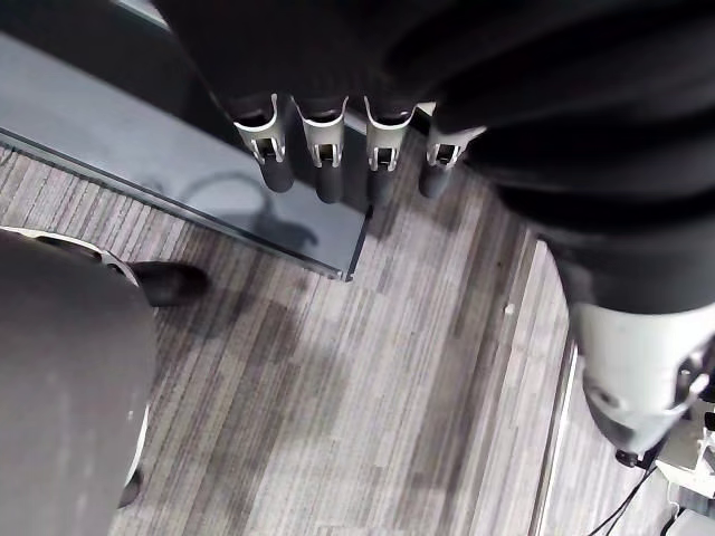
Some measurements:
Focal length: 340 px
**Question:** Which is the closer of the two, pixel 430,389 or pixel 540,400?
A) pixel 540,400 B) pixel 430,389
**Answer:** B

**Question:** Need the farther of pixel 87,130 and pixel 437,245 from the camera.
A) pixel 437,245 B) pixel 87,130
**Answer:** A

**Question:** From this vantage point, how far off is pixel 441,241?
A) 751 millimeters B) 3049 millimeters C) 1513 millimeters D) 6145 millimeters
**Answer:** A

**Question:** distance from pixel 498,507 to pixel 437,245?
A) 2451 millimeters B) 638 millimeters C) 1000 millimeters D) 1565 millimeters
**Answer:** B

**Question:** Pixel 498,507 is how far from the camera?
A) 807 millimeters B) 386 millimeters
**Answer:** A

